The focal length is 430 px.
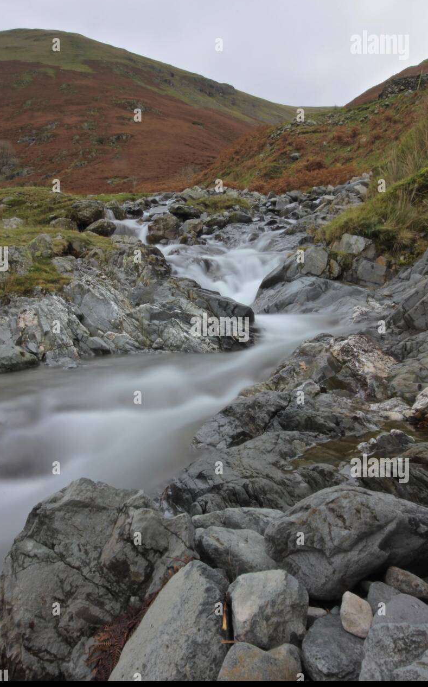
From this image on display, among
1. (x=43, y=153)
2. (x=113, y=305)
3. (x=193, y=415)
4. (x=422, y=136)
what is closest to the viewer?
(x=193, y=415)

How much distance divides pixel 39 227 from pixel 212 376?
438 inches

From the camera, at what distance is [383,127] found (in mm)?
28814

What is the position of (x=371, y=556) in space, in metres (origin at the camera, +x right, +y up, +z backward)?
(0.99, -1.34, -2.67)

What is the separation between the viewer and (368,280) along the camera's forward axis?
11517mm

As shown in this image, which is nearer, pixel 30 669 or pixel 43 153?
pixel 30 669

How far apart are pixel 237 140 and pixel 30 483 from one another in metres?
40.4

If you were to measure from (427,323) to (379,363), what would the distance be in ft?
5.02

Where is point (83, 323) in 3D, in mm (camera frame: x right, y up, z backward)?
(-3255, 489, -10846)

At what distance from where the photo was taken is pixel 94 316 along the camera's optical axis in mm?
10957

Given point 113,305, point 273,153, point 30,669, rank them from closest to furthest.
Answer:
point 30,669
point 113,305
point 273,153

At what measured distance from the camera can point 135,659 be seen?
2399 mm

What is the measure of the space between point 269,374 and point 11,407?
4665 mm

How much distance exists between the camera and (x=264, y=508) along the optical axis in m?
3.81

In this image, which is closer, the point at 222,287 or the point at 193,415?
the point at 193,415

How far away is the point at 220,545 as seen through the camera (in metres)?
2.97

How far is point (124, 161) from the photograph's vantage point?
4093cm

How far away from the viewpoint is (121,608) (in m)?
2.85

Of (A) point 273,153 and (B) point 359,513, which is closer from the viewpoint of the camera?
(B) point 359,513

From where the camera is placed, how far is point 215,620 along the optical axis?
96.4 inches
